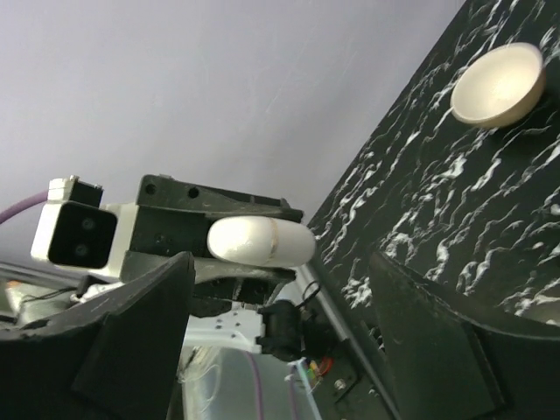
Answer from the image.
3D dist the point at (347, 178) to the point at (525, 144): 34.6 cm
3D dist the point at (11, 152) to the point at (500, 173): 79.8 cm
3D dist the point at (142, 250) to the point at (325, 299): 48.7 cm
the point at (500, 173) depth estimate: 47.7 cm
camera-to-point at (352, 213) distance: 69.6 cm
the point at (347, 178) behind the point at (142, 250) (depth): 51.8 cm
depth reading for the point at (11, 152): 60.2 cm
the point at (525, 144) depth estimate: 46.2 cm
